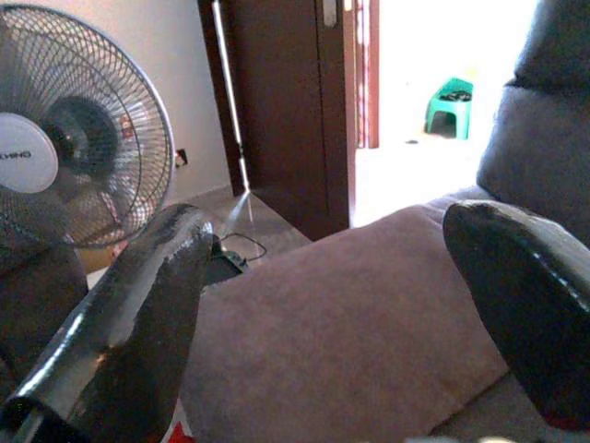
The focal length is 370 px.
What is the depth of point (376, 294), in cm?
44.9
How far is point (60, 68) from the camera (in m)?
0.514
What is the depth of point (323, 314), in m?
0.421
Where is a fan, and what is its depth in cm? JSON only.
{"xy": [87, 149], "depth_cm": 53.5}
